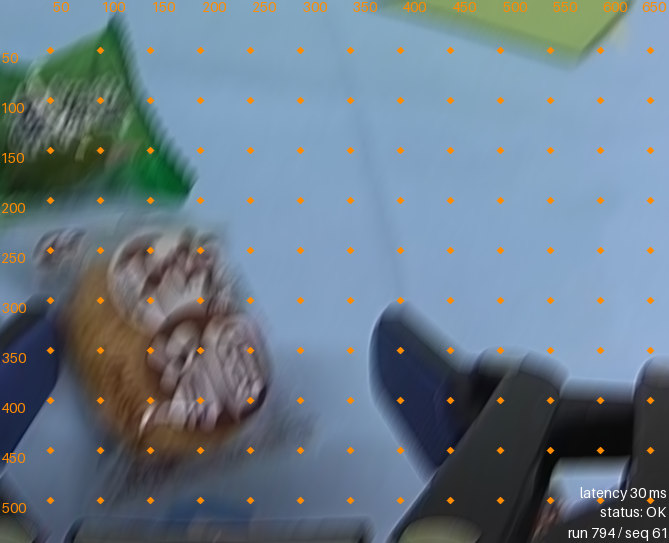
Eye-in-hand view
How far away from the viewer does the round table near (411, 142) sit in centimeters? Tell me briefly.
Depth: 25.8 cm.
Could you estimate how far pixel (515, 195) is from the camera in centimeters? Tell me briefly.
27.1 cm or so.
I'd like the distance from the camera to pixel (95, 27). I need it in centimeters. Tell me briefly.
21.8 cm or so.
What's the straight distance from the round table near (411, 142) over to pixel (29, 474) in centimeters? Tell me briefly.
16.8 cm
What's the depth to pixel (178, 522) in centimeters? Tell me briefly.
Approximately 15.7 cm.
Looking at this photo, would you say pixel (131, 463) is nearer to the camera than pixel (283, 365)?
Yes.
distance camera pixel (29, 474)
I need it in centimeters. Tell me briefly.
Somewhere near 14.7 cm.
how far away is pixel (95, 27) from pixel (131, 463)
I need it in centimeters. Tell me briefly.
It comes to 13.6 cm.
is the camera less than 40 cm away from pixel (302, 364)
Yes.
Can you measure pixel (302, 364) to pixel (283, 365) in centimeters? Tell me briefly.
approx 0.5 cm
